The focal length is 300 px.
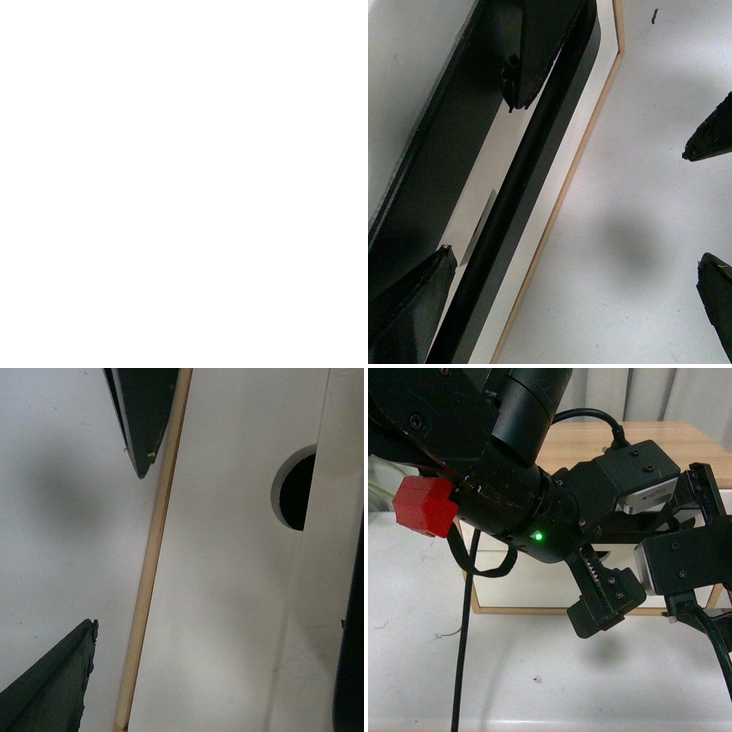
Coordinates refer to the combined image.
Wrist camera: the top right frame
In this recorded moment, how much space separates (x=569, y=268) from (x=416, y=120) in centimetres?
18.8

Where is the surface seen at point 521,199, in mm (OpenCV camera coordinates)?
(-8, 5, 90)

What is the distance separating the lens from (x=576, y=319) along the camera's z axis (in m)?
0.23

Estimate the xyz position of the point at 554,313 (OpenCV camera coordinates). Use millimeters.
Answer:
(4, 104, 238)

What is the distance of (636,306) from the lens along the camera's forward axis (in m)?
0.22

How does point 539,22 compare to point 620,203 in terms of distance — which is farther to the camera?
point 620,203

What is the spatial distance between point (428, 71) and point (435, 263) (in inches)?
2.12

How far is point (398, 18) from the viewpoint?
71 millimetres

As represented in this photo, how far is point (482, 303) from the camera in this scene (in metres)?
0.09

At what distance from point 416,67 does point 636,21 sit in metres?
0.26

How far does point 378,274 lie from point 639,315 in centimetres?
19.0

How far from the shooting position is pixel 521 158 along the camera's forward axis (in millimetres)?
91

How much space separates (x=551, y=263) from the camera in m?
0.25

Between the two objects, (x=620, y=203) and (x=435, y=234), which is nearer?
(x=435, y=234)

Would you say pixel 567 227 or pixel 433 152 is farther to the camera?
pixel 567 227

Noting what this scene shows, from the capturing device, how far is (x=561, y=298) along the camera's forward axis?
0.784ft

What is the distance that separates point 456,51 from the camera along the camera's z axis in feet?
0.29
